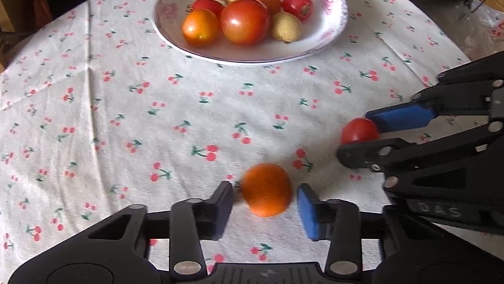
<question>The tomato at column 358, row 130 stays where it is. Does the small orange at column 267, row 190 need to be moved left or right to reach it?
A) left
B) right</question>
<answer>B</answer>
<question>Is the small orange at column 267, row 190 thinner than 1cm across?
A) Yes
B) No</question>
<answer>B</answer>
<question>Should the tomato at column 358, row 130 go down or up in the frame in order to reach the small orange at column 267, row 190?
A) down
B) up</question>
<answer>A</answer>
